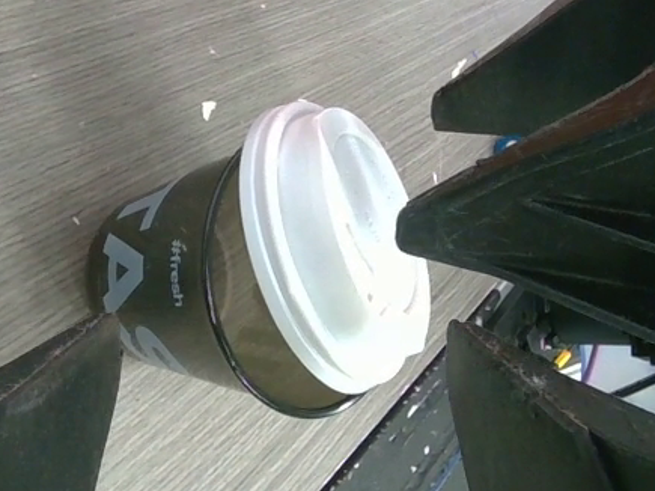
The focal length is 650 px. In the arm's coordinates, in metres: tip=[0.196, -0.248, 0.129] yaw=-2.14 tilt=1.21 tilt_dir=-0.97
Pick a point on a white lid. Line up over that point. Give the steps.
White lid: at (342, 283)
Where the gripper would land: (209, 335)
Error right in the picture ~ 0.021 m
Error up in the picture ~ 0.013 m
Picture right, in the arm's axes = (cos(yaw), sin(yaw)) = (cos(-2.14), sin(-2.14)) = (-0.539, -0.842)
Picture up, in the arm's axes = (-sin(yaw), cos(yaw)) = (0.842, -0.539)
Move = error right * picture right + error up * picture up = 0.021 * (-0.539, -0.842) + 0.013 * (0.842, -0.539) = (0.000, -0.025) m
Goal = tip + move = (0.196, -0.248) + (0.000, -0.025) = (0.196, -0.273) m
Length of the move = sqrt(0.000**2 + (-0.025)**2) = 0.025 m
Lined up before the move (within 0.02 m)? 0.025 >= 0.02, so no
